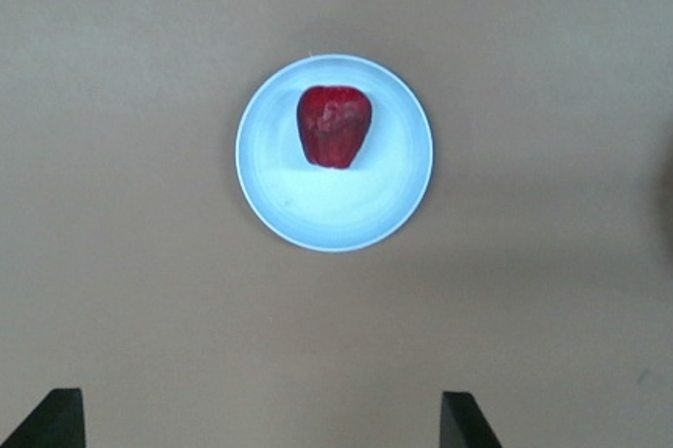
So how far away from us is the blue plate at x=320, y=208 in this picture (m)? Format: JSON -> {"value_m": 0.643}
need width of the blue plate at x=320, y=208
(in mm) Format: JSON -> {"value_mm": 199}
